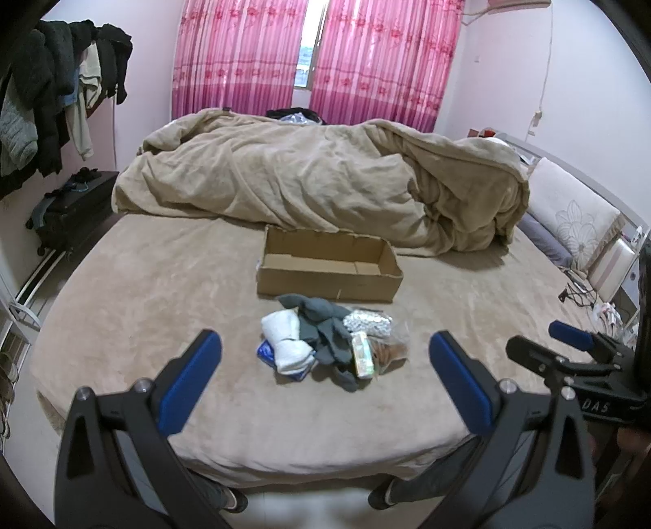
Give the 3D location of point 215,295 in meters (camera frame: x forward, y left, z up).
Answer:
(0.403, 0.187, -0.055)

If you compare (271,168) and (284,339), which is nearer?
(284,339)

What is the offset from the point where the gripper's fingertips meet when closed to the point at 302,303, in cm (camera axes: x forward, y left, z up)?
(22.0, 3.0, -2.1)

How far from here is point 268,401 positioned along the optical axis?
0.288 metres

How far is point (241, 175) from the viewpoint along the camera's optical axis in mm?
541

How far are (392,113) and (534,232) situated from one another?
2.118 metres

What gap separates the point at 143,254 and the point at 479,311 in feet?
2.512

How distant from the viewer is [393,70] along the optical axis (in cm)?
208.0

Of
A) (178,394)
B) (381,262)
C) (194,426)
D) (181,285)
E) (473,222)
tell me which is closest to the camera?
(178,394)

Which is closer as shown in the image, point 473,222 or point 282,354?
point 282,354

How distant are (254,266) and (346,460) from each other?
0.380 m

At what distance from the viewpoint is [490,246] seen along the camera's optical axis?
2.674ft

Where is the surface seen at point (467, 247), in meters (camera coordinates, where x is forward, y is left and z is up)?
(0.715, -0.468, 0.053)

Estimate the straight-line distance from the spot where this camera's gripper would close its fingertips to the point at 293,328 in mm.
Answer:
211

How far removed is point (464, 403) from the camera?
0.077 m

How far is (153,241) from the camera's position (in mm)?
474

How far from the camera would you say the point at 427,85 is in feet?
7.185

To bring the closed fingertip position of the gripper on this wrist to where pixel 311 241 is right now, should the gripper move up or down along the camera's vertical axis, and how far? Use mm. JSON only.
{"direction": "up", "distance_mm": 80}

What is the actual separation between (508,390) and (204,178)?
64.0cm

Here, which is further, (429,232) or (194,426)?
(429,232)

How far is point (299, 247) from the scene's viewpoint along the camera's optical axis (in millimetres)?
510

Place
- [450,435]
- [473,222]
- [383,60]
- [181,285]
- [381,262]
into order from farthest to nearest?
1. [383,60]
2. [473,222]
3. [381,262]
4. [181,285]
5. [450,435]

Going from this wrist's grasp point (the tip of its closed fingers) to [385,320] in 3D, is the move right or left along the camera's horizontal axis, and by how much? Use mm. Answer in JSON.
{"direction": "right", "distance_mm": 92}

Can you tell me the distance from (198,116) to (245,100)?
2.104m

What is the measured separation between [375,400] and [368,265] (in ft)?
0.989

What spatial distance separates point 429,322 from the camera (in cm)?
44.4

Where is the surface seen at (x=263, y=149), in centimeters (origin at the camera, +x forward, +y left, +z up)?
(58.0, 15.4, 29.3)
